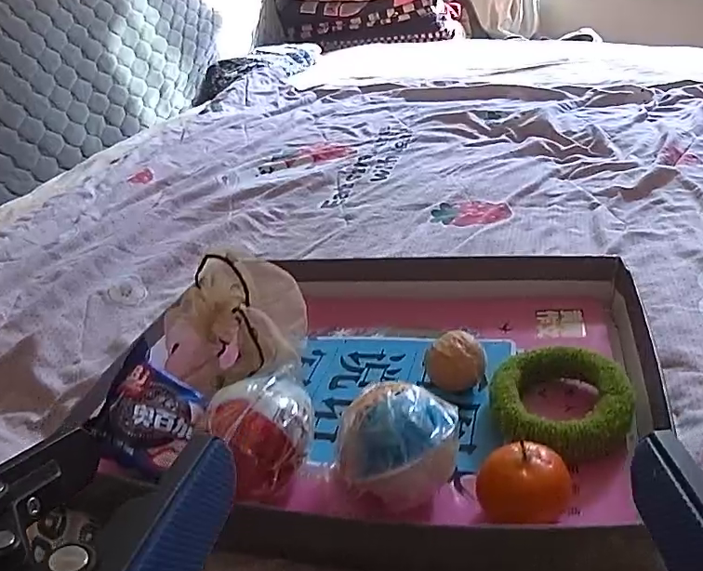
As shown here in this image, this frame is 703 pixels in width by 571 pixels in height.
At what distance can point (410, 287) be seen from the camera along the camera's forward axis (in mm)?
402

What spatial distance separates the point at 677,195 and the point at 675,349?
262mm

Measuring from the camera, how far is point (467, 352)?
0.961 ft

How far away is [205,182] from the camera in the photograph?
2.184 feet

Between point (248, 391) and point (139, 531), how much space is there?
16.2 cm

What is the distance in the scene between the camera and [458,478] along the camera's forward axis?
24.6cm

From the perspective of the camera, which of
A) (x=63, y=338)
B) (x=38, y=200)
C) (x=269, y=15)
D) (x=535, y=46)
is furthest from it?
(x=269, y=15)

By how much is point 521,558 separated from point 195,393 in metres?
0.174

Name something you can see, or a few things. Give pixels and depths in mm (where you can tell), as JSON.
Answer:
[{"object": "red wrapped ball", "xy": [261, 431], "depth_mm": 231}, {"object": "walnut", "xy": [457, 359], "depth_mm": 293}, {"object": "green ring", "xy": [561, 389]}, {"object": "pink floor", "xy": [593, 329], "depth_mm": 327}, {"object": "blue cookie packet", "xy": [150, 419], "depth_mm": 256}]

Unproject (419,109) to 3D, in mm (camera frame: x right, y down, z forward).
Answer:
(102, -276, 863)

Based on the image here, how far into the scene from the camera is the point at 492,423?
0.275 m

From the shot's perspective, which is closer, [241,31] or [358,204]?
[358,204]

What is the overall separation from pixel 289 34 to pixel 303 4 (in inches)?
4.89

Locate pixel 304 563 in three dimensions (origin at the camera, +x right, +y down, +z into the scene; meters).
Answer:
(-0.023, 0.117, 0.222)

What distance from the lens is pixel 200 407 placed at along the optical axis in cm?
27.3

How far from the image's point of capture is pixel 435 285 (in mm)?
396

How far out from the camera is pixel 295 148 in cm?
76.4

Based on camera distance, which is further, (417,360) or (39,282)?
(39,282)
